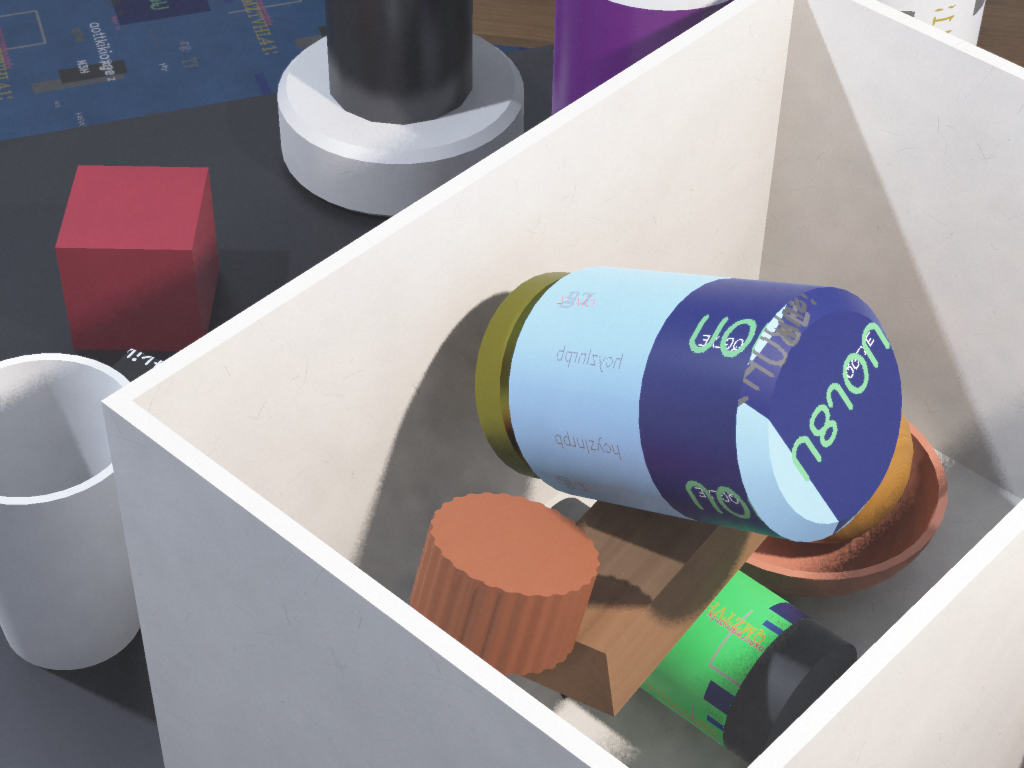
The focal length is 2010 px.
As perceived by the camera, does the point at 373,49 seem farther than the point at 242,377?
Yes

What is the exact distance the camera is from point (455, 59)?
83.6 cm

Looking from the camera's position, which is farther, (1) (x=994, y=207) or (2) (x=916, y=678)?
(1) (x=994, y=207)

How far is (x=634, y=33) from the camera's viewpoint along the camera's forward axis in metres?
0.709

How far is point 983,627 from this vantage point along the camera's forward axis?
1.676ft

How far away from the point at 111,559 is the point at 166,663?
0.068 meters

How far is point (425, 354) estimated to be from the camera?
62.0cm

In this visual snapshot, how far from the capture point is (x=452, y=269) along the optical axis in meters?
0.608

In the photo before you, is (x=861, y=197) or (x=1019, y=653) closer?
(x=1019, y=653)

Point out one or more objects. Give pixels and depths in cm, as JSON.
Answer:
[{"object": "cup", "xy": [66, 531], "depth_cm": 61.8}, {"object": "block", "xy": [138, 257], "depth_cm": 75.8}]

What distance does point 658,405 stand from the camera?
547mm

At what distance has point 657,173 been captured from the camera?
674 mm

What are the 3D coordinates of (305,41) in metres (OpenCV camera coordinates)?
(-0.238, -0.395, 2.317)

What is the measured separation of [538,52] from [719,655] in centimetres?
41.1

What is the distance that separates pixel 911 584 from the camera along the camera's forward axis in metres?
0.703

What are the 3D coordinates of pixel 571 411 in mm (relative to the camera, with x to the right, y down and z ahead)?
(17, 8, 572)

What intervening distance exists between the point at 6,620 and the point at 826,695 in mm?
314

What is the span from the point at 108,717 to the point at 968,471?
32.2 centimetres
